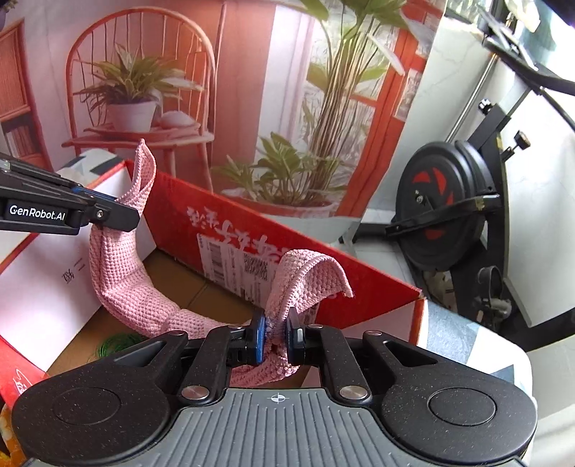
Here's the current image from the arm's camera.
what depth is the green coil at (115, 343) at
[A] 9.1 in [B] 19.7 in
A
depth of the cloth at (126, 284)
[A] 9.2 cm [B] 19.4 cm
B
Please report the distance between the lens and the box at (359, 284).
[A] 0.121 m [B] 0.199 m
B
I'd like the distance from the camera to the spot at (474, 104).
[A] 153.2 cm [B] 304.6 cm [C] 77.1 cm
C
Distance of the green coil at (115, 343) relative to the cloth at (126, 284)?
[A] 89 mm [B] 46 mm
A
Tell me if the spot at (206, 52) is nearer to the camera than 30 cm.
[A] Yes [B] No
B
